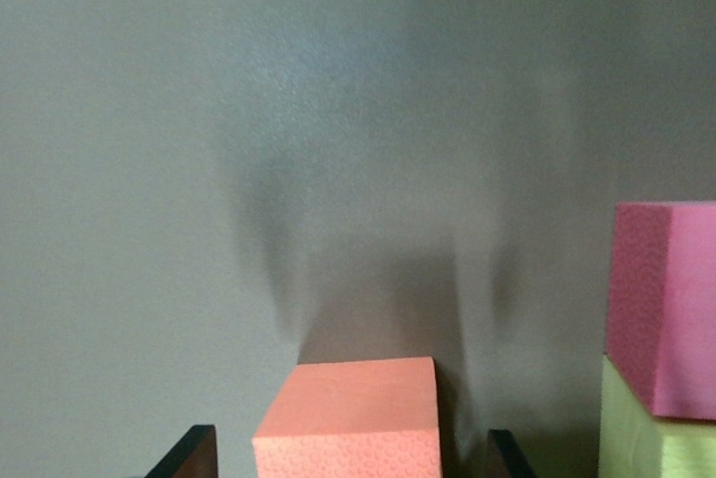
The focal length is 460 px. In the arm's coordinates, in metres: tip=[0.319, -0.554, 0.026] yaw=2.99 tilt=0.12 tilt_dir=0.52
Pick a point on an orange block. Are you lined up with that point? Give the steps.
Orange block: at (355, 458)
Going straight down, the gripper lands at: (353, 452)
Error right in the picture ~ 0.005 m
Error up in the picture ~ 0.012 m
Picture right, in the arm's axes = (cos(yaw), sin(yaw)) = (cos(2.99), sin(2.99)) = (-0.989, 0.151)
Picture up, in the arm's axes = (-sin(yaw), cos(yaw)) = (-0.151, -0.989)
Move = error right * picture right + error up * picture up = 0.005 * (-0.989, 0.151) + 0.012 * (-0.151, -0.989) = (-0.007, -0.011) m
Target = tip + move = (0.319, -0.554) + (-0.007, -0.011) = (0.312, -0.565) m
Length of the move = sqrt((-0.007)**2 + (-0.011)**2) = 0.013 m
Lined up (within 0.02 m)? 0.013 < 0.02, so yes
